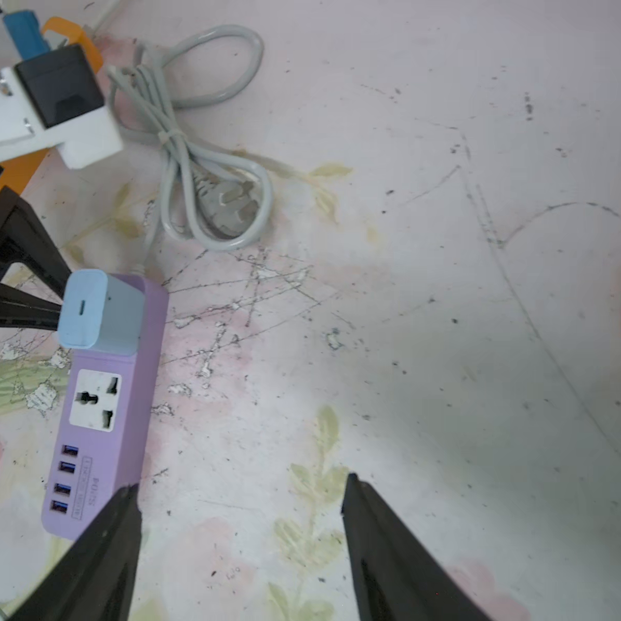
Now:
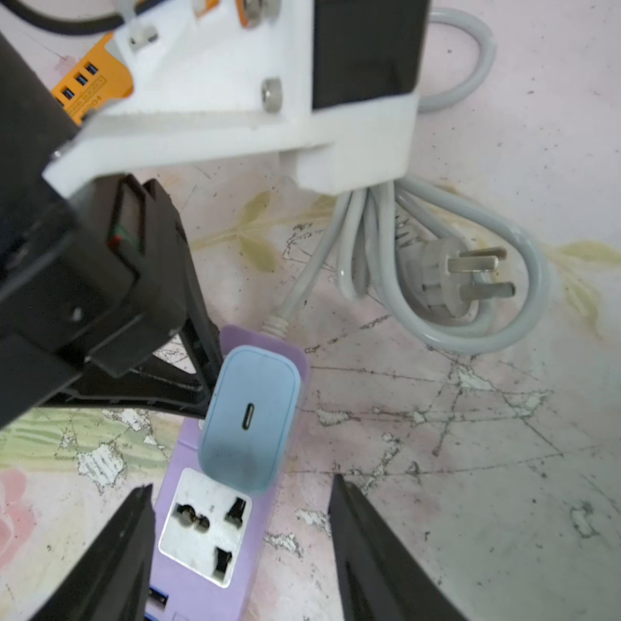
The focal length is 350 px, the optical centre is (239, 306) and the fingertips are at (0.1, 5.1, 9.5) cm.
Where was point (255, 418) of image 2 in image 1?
[86, 307]
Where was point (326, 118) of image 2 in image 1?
[54, 130]
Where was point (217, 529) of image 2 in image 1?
[103, 399]
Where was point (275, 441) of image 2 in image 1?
[99, 317]
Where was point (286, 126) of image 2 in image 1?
[33, 141]
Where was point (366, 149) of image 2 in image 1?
[85, 140]
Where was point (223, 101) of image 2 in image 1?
[9, 134]
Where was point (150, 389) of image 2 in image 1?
[35, 313]
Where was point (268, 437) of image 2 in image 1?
[94, 316]
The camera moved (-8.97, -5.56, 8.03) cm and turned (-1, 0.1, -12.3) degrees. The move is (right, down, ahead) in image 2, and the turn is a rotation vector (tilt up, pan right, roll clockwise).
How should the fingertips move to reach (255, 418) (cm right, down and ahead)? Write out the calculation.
Match in image 1: (86, 307)
Lens distortion: small
Corrected for the turn = (86, 307) rotated by (1, -0.1, 12.3) degrees = (89, 268)
Parallax in x = 89 - 255 = -166 px
Pixels from centre = 89 - 239 = -150 px
Depth = (focal length · move right - pixels from centre · move ahead) / parallax = (350 · (-8.97) - (-150) · 8.03) / (-166) = (-3139.5 - (-1204.5)) / (-166) = -1935 / (-166) = 11.7 cm
Right of the camera ≈ 0.5 cm
Down from the camera ≈ 3.5 cm
Offset = (right, down, depth) - fingertips = (0.5, 3.5, 11.7) - (0.1, 5.1, 9.5) = (0.4, -1.6, 2.2) cm
Would the fingertips close on that exact spot? no
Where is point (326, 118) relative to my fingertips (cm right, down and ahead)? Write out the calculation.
Match in image 1: (54, 130)
Lens distortion: small
Corrected for the turn = (54, 130) rotated by (1, -0.1, 12.3) degrees = (94, 86)
Parallax in x = 94 - 326 = -232 px
Pixels from centre = 94 - 239 = -145 px
Depth = (focal length · move right - pixels from centre · move ahead) / parallax = (350 · (-8.97) - (-145) · 8.03) / (-232) = (-3139.5 - (-1164.35)) / (-232) = -1975.15 / (-232) = 8.5 cm
Right of the camera ≈ 2.1 cm
Down from the camera ≈ -4.3 cm
Offset = (right, down, depth) - fingertips = (2.1, -4.3, 8.5) - (0.1, 5.1, 9.5) = (2.0, -9.4, -1.0) cm
Would the fingertips close on that exact spot? no
